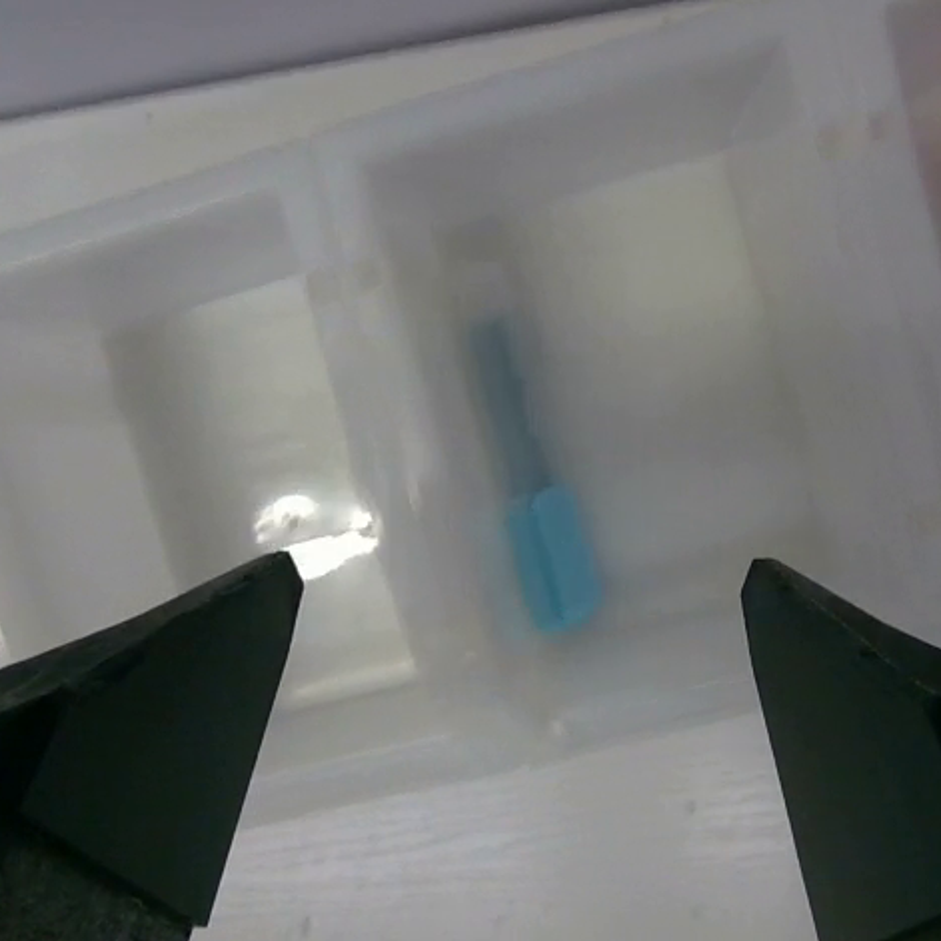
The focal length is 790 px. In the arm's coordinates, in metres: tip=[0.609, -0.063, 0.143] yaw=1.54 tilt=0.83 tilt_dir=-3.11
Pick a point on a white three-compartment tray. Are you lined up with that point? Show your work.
White three-compartment tray: pixel (776, 328)
Where the gripper would land, going straight down: (552, 521)
Offset right in the picture ≈ 0.067 m
Offset up in the picture ≈ 0.059 m
Picture right, in the arm's axes = (cos(yaw), sin(yaw)) = (cos(1.54), sin(1.54)) = (0.031, 1.000)
Picture up, in the arm's axes = (-sin(yaw), cos(yaw)) = (-1.000, 0.031)
Move = offset right × picture right + offset up × picture up = 0.067 × (0.031, 1.000) + 0.059 × (-1.000, 0.031) = (-0.057, 0.069) m
New position = tip + move = (0.609, -0.063) + (-0.057, 0.069) = (0.552, 0.006) m
Length of the move = √((-0.057)² + 0.069²) = 0.089 m
Lined up (within 0.02 m)? 0.089 ≥ 0.02, so no
